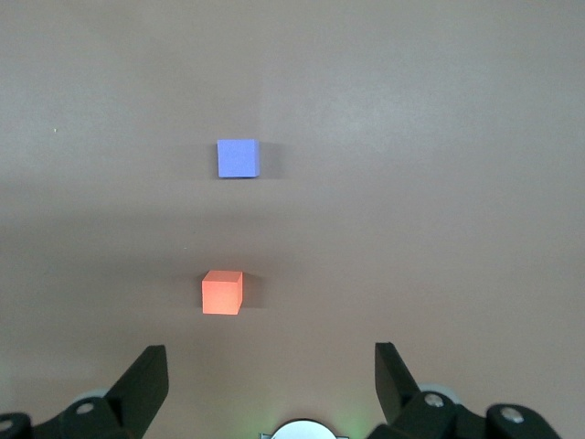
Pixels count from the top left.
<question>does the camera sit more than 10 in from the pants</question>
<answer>I can't see the pants here.</answer>
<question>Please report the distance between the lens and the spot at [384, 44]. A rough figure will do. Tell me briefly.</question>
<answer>The camera is 23 in from the spot at [384, 44].</answer>
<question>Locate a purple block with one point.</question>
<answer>[238, 157]</answer>
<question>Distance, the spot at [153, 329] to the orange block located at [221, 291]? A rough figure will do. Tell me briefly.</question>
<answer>Somewhere around 8 in.</answer>
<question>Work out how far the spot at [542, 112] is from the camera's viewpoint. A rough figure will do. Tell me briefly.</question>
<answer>That's 23 in.</answer>
